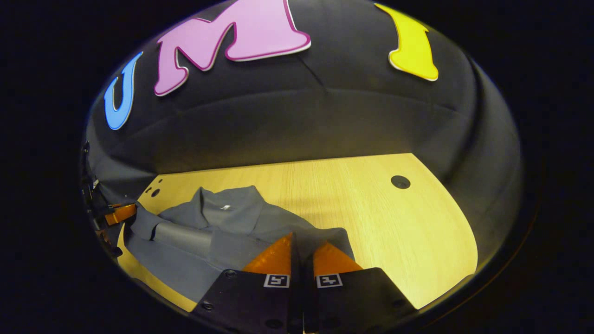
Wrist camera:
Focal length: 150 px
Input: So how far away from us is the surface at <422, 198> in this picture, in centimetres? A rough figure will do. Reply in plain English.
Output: Seen from the camera, the surface at <422, 198> lies at a depth of 25 centimetres.
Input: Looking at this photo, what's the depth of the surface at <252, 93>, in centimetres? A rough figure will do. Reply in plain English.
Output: Looking through the camera, the surface at <252, 93> is about 25 centimetres away.
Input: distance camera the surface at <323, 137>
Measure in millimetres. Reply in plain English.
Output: Along the camera's viewing axis, the surface at <323, 137> is 357 millimetres out.
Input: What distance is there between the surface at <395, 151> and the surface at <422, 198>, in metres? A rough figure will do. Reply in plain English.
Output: The estimated distance from the surface at <422, 198> to the surface at <395, 151> is 0.21 metres.
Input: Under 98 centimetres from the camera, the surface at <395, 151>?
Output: yes
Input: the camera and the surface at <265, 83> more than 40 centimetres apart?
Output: no
